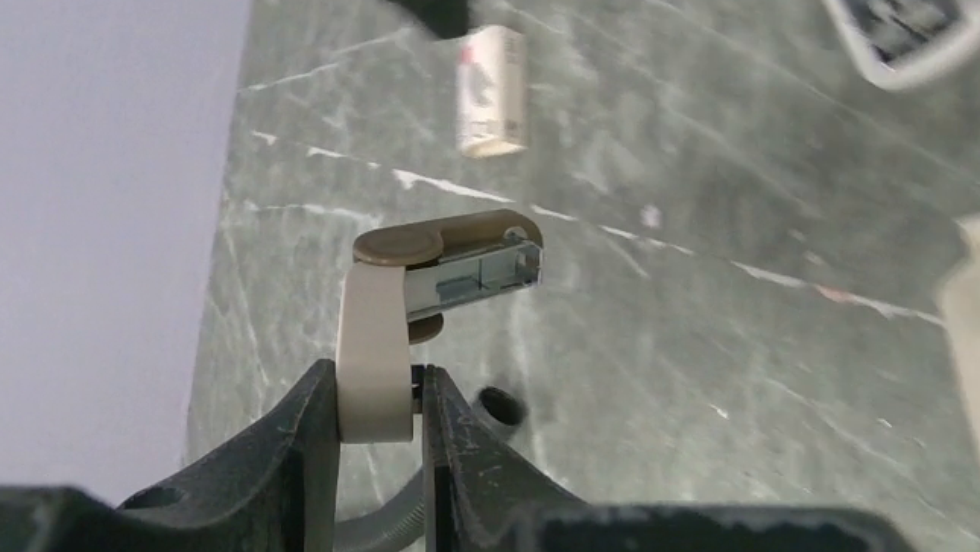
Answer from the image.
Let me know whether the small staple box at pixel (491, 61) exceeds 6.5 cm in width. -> no
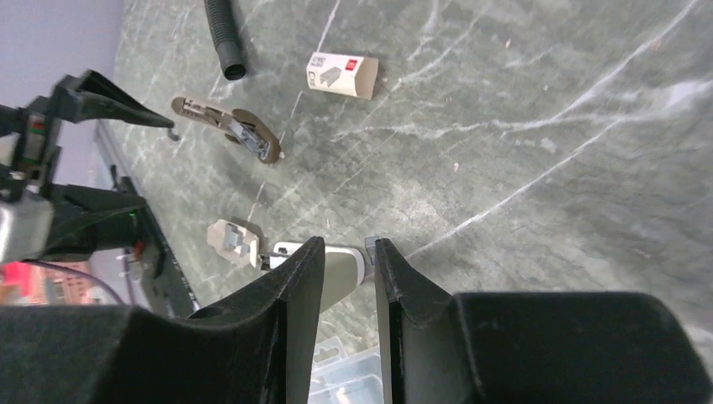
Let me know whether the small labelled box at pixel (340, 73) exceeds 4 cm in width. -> no
